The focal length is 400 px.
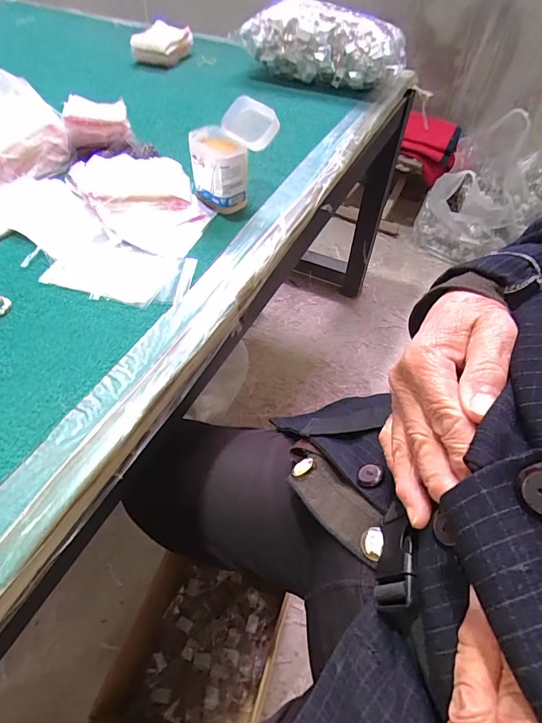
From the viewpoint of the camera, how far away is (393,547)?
248 mm

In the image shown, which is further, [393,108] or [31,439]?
[393,108]

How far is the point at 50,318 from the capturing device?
35.0 cm

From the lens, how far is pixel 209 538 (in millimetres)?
403

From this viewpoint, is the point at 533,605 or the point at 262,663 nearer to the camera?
the point at 533,605

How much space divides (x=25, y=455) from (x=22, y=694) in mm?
611

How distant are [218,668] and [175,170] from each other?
73.4 cm

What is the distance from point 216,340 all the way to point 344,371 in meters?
0.735

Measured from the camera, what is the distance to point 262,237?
1.452 feet

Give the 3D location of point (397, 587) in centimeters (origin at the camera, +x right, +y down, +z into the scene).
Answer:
(7.2, 12.8, 22.6)

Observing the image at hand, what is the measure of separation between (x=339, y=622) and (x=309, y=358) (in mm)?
843

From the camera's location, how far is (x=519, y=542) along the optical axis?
150 millimetres

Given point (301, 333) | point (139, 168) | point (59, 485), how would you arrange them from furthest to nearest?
point (301, 333), point (139, 168), point (59, 485)

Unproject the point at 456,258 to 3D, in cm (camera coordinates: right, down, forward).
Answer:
(60.9, -33.7, 131.3)

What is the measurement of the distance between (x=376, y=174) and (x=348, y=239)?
0.524 m

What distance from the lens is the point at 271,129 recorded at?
1.423 ft

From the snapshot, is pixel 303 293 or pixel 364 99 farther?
pixel 303 293

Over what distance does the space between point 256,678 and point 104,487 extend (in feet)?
1.735

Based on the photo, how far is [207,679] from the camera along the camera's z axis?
636mm

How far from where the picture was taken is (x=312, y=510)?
1.044ft

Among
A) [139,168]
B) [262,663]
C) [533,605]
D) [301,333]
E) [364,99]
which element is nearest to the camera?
[533,605]

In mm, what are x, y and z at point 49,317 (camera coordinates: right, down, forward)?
(-195, -38, 351)

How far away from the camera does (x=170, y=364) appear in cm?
32.9
